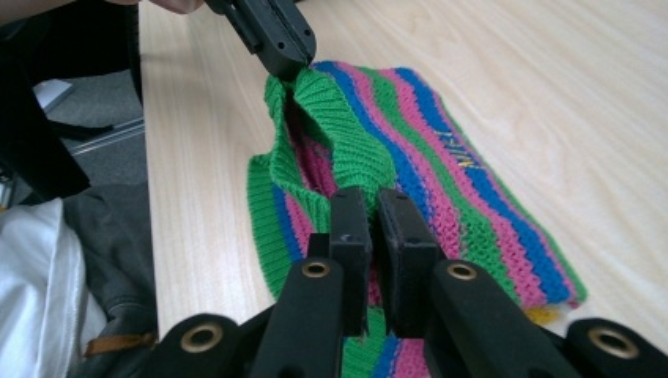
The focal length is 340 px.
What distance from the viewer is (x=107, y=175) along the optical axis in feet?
3.811

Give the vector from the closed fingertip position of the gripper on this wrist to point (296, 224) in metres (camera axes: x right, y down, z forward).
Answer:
(-0.029, 0.013, 0.074)

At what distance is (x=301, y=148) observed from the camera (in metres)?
0.168

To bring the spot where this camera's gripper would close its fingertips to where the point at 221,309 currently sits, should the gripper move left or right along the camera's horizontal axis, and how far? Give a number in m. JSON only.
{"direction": "left", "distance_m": 0.069}

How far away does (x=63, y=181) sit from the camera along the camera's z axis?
42.6 centimetres

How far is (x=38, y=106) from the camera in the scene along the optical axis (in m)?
0.377

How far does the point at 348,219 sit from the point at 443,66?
22.3cm

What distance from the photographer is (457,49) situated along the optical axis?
0.272 meters

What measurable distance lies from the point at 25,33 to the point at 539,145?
1.460ft

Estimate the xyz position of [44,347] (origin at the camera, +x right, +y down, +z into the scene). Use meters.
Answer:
(-0.201, 0.111, 0.237)

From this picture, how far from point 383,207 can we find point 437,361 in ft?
0.126

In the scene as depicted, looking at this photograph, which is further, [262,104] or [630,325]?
[262,104]

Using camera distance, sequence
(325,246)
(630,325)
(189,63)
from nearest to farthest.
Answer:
(325,246) → (630,325) → (189,63)

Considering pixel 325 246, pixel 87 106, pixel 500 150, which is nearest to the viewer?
pixel 325 246

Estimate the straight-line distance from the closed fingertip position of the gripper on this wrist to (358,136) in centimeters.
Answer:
3.1

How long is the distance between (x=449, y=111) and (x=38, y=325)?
331 millimetres

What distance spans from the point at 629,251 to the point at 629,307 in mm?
30

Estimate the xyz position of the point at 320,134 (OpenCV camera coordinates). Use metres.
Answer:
(-0.006, -0.026, 0.166)

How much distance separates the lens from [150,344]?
29.3 cm

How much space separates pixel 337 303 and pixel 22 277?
1.061 ft

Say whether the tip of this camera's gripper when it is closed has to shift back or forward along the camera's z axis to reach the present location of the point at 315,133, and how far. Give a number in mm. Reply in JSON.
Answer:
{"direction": "forward", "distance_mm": 55}

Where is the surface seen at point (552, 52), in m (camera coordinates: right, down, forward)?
(0.164, -0.102, 0.255)

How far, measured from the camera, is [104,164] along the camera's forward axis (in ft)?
3.910

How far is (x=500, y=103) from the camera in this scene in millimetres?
235

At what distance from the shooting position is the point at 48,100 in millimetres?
1419

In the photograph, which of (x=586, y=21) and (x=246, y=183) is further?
(x=586, y=21)

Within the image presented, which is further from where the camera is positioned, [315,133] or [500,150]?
[500,150]
